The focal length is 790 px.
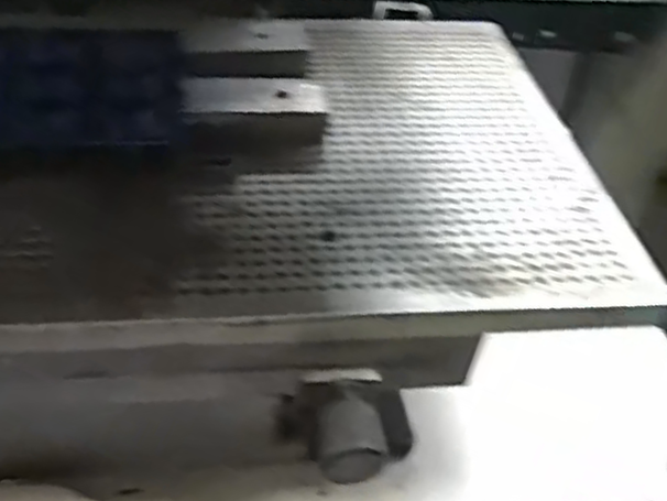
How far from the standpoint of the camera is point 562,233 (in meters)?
0.468

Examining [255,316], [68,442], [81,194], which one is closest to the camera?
[255,316]

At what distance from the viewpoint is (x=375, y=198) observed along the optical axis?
47.9cm

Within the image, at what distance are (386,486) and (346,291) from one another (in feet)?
0.649

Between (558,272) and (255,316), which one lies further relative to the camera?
(558,272)

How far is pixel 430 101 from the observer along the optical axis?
0.564 metres

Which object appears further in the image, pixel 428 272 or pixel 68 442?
pixel 68 442

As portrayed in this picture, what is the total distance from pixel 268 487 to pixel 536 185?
0.262 m

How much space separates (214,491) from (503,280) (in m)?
0.238

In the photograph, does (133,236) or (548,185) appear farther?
(548,185)

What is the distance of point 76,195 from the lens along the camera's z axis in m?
0.436

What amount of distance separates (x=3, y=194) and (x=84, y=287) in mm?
76

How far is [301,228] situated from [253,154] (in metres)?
0.069

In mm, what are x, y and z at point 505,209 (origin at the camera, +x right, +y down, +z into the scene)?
(101, -23, 479)

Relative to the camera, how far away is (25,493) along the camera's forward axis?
1.662ft

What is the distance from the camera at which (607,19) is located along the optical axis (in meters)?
1.206

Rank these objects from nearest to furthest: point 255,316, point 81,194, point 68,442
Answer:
1. point 255,316
2. point 81,194
3. point 68,442

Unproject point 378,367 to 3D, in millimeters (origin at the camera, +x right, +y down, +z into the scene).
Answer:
(24, 63, 423)

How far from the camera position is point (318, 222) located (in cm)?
45.2

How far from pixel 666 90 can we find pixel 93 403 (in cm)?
103.2

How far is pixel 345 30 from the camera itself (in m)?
0.619

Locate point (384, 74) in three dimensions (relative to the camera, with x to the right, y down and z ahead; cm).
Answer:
(3.6, -12.4, 58.4)

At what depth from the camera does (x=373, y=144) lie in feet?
1.700
